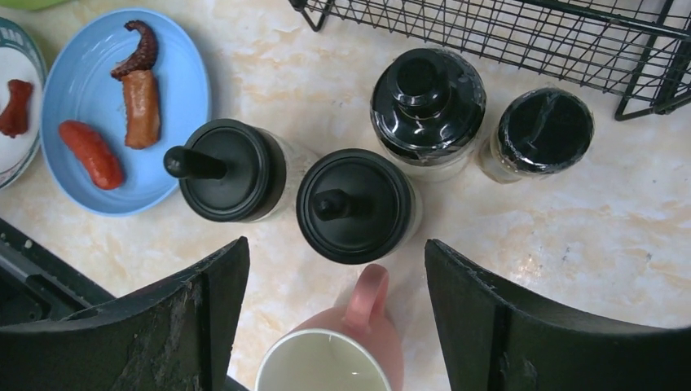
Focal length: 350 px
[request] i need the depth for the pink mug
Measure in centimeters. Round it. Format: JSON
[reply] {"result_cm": 26}
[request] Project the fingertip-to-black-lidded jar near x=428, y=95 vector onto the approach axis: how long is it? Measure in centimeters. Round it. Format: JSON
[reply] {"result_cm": 4}
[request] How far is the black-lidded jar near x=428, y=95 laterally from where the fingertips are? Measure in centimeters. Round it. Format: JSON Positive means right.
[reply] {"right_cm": 4}
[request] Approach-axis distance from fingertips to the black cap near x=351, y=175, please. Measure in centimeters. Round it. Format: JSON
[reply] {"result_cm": 5}
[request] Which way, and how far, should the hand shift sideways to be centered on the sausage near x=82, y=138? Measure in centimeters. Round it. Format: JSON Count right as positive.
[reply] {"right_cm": -25}
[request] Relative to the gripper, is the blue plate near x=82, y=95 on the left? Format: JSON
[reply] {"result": true}
